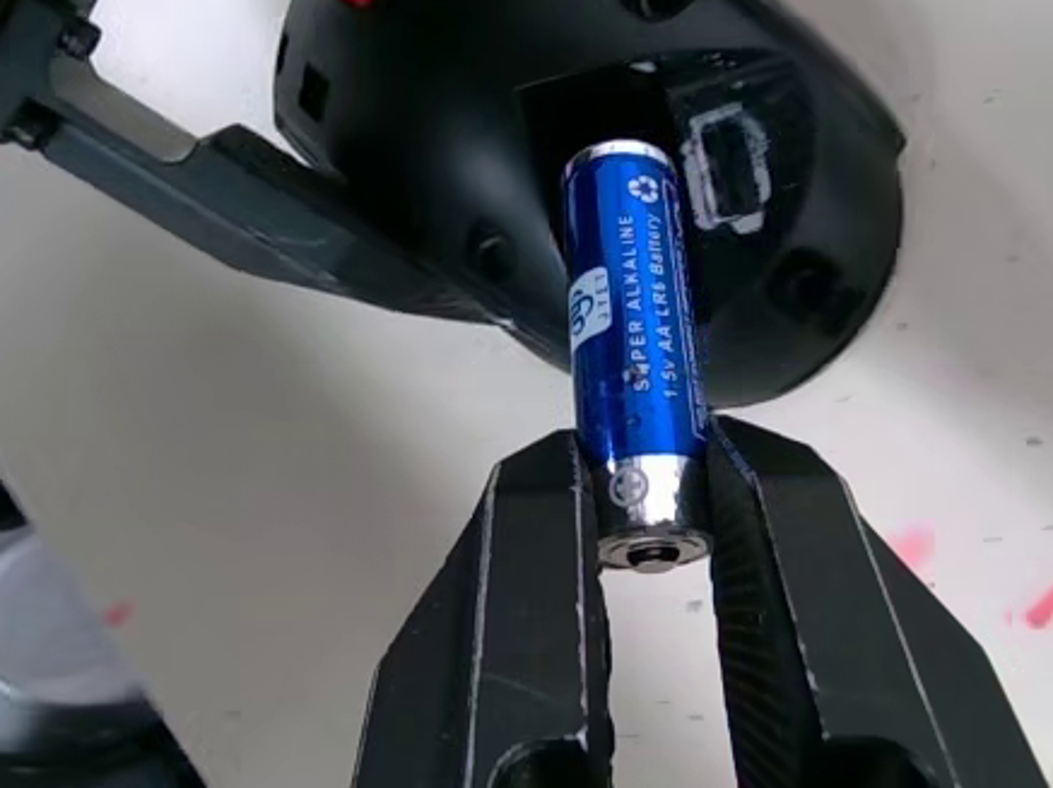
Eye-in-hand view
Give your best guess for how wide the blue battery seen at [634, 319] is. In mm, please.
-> 14 millimetres
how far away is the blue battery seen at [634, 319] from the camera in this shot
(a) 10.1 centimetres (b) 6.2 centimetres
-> (a) 10.1 centimetres
